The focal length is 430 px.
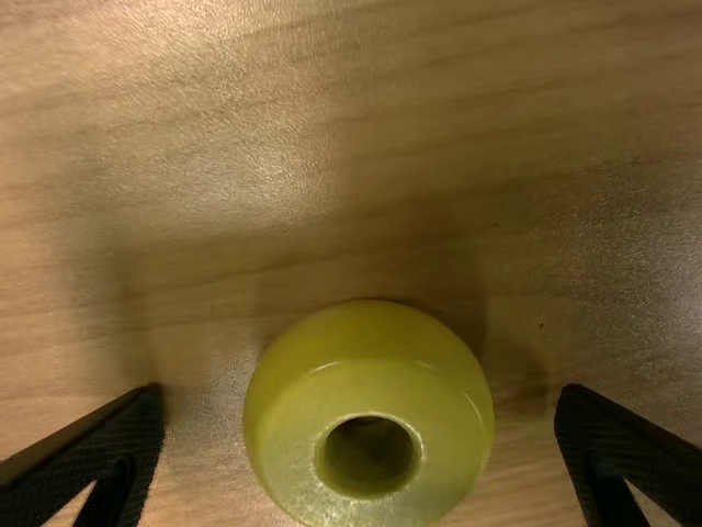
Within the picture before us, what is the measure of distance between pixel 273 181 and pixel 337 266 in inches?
0.79

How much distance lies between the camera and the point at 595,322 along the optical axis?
0.09 meters

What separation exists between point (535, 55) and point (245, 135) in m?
0.05

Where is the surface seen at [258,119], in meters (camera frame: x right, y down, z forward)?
(-0.017, -0.025, 0.074)

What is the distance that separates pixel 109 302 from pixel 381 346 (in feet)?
0.18

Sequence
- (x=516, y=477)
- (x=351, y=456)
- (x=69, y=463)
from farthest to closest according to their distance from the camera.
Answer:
(x=516, y=477), (x=351, y=456), (x=69, y=463)

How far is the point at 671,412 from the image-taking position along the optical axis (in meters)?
0.10

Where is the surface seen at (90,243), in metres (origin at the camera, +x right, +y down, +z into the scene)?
(-0.050, -0.003, 0.081)

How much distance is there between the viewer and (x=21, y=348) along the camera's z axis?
0.09 m

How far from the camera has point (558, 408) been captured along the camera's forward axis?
81mm

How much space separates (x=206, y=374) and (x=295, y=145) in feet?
0.17

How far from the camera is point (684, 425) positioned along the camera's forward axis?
101mm

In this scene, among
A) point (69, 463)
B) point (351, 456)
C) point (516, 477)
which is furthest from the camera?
point (516, 477)

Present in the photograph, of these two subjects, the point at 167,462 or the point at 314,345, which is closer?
the point at 314,345

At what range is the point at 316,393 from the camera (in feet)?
0.23

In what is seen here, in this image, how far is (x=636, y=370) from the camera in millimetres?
95

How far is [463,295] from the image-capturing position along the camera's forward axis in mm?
88

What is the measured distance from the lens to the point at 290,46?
2.78 inches

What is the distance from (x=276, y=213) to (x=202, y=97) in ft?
0.08

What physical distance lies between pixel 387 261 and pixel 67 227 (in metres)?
0.06

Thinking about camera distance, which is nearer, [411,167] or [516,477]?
[411,167]

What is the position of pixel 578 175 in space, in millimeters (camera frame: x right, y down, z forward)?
(42, -16, 80)

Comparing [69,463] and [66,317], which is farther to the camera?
[66,317]
